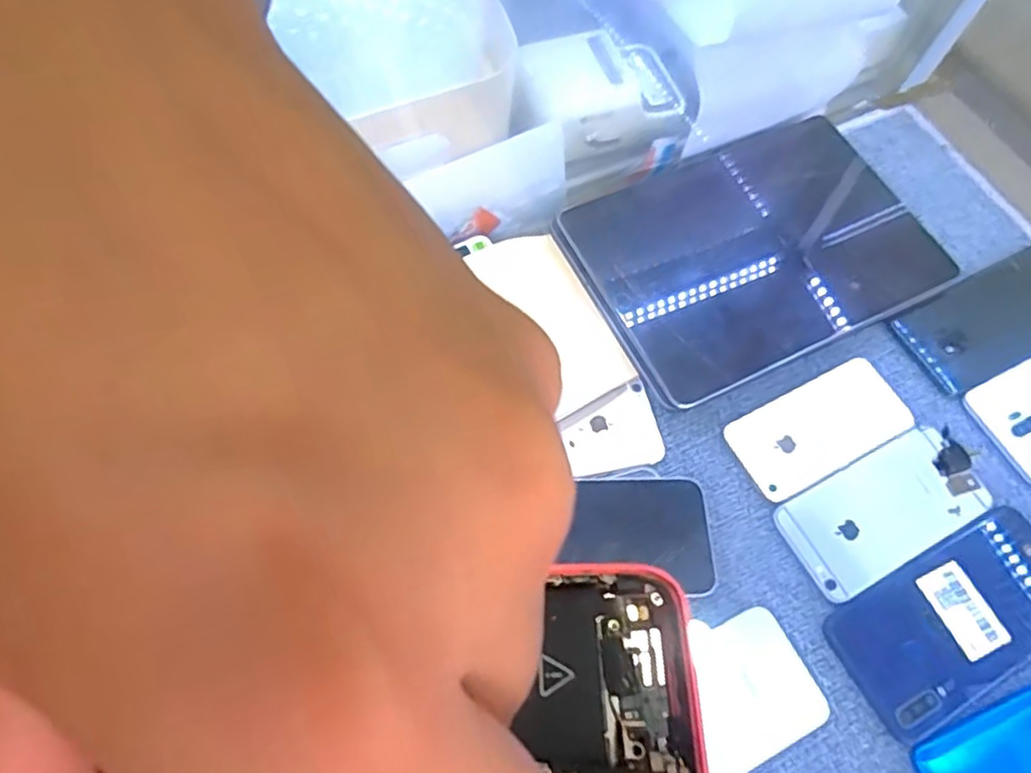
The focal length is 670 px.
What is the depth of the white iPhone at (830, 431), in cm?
45.4
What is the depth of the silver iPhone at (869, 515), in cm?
42.7
